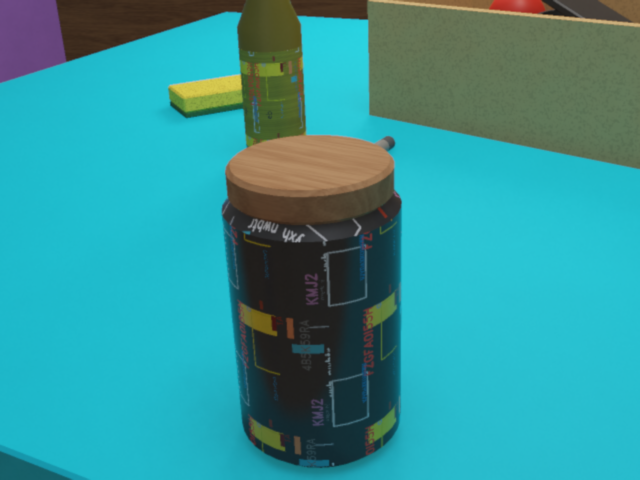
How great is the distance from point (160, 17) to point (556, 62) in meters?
4.071

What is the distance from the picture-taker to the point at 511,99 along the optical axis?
76.2 centimetres

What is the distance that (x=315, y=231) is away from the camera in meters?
0.324

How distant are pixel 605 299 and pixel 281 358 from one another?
25.1 centimetres

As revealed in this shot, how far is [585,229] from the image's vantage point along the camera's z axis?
60.0 cm

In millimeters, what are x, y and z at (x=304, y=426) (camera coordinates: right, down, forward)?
(-7, 83, 362)

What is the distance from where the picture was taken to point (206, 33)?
1321mm

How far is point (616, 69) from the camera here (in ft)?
2.256

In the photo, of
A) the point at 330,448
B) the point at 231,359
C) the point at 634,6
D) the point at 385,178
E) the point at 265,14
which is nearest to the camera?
the point at 385,178

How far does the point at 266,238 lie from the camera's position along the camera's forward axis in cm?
32.6

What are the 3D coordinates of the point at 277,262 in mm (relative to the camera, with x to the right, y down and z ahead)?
(-17, 9, 329)

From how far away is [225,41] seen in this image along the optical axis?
1.258 meters

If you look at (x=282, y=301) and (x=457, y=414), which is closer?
(x=282, y=301)

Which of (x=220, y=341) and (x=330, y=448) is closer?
(x=330, y=448)

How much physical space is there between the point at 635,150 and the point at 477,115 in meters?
0.155

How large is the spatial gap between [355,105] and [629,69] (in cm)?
32.0

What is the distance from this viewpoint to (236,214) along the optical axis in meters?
0.341
